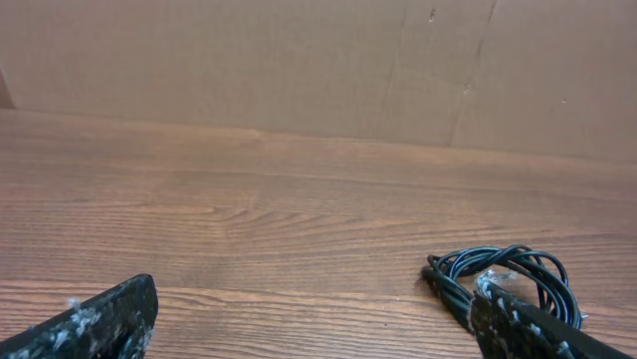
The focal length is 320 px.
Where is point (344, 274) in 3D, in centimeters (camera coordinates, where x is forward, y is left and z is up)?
(32.4, -2.6, -9.4)

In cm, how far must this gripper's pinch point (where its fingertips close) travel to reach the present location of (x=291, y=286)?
22.1

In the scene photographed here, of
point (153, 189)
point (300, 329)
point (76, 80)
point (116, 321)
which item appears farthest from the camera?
point (76, 80)

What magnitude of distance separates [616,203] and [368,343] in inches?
19.95

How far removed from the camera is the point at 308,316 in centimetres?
27.8

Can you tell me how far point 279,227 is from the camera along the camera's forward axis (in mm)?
375

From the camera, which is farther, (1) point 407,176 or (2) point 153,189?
(1) point 407,176

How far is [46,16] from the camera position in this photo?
0.51m

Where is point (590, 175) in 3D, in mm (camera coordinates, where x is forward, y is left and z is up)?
(593, -503, 10)

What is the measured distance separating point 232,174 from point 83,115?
1.134 ft

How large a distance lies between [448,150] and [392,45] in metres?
0.22

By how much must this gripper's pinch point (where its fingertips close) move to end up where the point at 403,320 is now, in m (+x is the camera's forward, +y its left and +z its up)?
(0.190, -0.076, -0.090)

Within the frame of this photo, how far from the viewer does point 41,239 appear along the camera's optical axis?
320 millimetres

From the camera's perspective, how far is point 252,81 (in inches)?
22.41

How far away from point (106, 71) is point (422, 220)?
1.869ft

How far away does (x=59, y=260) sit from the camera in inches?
11.80

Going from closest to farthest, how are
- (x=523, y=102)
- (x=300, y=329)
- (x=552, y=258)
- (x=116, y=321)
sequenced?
1. (x=116, y=321)
2. (x=300, y=329)
3. (x=552, y=258)
4. (x=523, y=102)

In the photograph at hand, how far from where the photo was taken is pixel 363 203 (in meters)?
0.43

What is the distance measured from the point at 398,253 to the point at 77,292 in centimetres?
30.7

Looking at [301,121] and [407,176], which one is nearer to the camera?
[407,176]

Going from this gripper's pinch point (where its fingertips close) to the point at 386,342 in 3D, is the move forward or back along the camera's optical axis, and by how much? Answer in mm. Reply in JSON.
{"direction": "forward", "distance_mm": 170}

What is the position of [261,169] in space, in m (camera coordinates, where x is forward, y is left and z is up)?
(0.485, 0.087, 0.017)

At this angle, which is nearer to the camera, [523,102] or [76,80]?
[76,80]

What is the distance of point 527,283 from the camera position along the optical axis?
339mm

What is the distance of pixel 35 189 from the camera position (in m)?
0.39

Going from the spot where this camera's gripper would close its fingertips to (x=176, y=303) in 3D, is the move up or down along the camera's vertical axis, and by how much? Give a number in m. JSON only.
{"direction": "down", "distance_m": 0.071}

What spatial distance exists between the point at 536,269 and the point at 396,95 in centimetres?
38.2
